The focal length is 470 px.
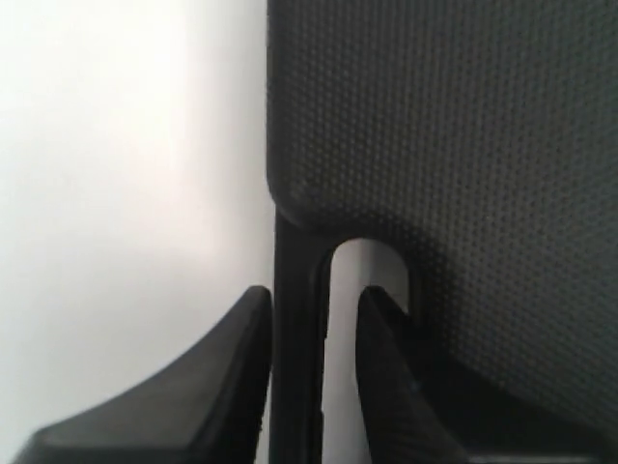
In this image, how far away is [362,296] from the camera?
0.112 m

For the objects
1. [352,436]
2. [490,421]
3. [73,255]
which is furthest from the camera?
[73,255]

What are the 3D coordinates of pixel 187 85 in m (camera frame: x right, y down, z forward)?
(-0.041, -0.044, 0.164)

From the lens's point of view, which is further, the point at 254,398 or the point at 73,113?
the point at 73,113

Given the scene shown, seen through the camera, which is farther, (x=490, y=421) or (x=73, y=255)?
(x=73, y=255)

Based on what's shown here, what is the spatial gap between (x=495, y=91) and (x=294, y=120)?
3.9 centimetres

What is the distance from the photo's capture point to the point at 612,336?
9.1 cm

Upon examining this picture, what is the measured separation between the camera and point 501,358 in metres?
0.094

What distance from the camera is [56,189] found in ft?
0.588

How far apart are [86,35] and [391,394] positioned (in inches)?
6.26

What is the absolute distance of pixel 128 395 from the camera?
0.221 ft

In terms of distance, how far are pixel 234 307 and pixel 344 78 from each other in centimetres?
5.3

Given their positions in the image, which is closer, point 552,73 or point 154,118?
point 552,73

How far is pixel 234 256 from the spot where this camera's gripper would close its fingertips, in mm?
57

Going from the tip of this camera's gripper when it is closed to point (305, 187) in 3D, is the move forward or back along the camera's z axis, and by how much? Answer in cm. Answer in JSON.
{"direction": "back", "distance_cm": 2.2}

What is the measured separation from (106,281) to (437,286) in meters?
0.131

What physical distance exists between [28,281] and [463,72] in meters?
0.175

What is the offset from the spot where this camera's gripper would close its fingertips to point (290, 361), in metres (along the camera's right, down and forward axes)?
(-0.006, 0.002, -0.004)

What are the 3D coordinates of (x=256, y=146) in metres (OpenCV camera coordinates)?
(-0.018, -0.023, 0.161)

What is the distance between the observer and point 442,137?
0.303 feet

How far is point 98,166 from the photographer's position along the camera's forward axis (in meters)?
0.175

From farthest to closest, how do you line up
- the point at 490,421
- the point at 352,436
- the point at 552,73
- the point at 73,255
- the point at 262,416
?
the point at 73,255 → the point at 352,436 → the point at 262,416 → the point at 552,73 → the point at 490,421

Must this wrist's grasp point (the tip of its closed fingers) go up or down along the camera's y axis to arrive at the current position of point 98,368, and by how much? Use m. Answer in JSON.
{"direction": "down", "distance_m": 0.025}

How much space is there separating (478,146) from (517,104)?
1.0 cm

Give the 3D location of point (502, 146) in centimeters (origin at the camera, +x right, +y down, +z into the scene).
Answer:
(3.7, -1.3, 9.0)

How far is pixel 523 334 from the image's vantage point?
0.306ft

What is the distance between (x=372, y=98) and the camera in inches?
3.70
